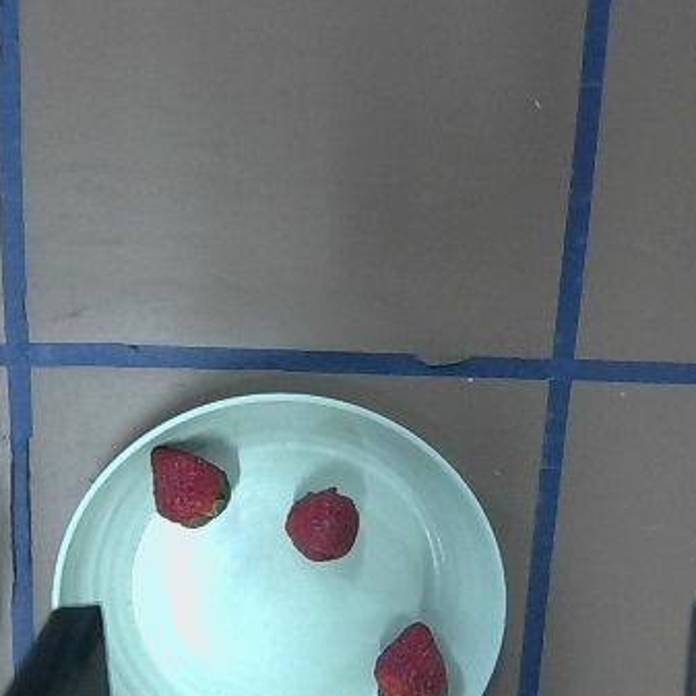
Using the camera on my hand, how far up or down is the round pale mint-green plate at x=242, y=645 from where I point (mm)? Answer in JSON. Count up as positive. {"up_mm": -136}
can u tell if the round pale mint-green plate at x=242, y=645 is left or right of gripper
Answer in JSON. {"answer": "left"}
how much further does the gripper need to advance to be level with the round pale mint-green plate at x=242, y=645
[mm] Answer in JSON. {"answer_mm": 262}
